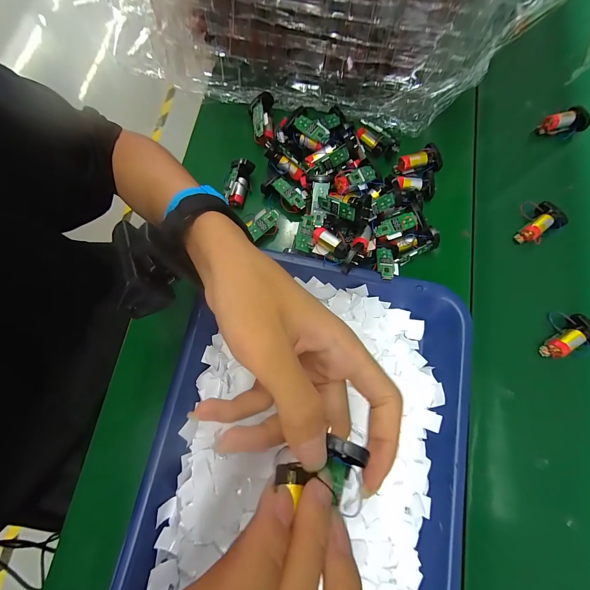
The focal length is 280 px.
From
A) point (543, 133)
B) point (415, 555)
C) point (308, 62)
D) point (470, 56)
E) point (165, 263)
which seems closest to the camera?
point (165, 263)

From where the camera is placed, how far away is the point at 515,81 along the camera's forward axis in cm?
42.5

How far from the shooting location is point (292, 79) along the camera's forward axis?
1.055 ft

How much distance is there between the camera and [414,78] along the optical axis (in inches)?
11.36

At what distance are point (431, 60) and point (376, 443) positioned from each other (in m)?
0.335

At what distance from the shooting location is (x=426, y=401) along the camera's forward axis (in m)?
0.259

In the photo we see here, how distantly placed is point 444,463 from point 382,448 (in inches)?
5.39

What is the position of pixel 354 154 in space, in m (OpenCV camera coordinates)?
(0.062, -0.146, 0.293)

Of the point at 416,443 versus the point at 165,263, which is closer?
the point at 165,263

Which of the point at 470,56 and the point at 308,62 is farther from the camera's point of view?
the point at 308,62

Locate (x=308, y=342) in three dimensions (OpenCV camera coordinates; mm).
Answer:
(7, 24, 143)

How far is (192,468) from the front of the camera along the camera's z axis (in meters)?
0.240

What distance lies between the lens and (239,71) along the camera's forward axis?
341mm

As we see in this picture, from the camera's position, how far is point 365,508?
23.8cm

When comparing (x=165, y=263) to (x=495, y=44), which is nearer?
(x=165, y=263)

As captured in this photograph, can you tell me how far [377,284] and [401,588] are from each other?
0.249 metres

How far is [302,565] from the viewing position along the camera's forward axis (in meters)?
0.096

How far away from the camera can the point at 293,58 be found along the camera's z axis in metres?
0.300

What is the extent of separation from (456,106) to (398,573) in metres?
0.627

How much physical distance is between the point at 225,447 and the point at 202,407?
0.075ft

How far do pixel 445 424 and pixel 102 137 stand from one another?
0.396m

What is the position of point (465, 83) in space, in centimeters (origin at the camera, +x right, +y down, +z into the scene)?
(17.3, -21.3, 28.6)

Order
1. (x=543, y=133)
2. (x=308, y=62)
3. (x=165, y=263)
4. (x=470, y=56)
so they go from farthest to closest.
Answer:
(x=543, y=133), (x=308, y=62), (x=470, y=56), (x=165, y=263)
